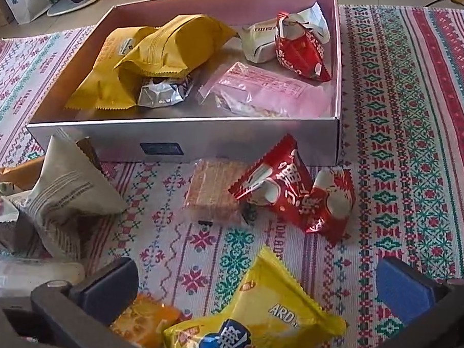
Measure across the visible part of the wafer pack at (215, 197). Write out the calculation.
Real span ≈ 4.4 cm
Edge pixels: (215, 224), (217, 158)
Span in the image = √((217 − 215)² + (224 − 158)²) = 66 px
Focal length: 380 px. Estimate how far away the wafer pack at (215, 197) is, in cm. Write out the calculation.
Distance = focal length × real span / span in the image = 380 × 4.4 / 66 = 25.3 cm
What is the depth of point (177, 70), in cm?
27.6
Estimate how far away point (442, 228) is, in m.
0.219
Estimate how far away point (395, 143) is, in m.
0.268
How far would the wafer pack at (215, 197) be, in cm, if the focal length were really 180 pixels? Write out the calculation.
Distance = focal length × real span / span in the image = 180 × 4.4 / 66 = 12.0 cm
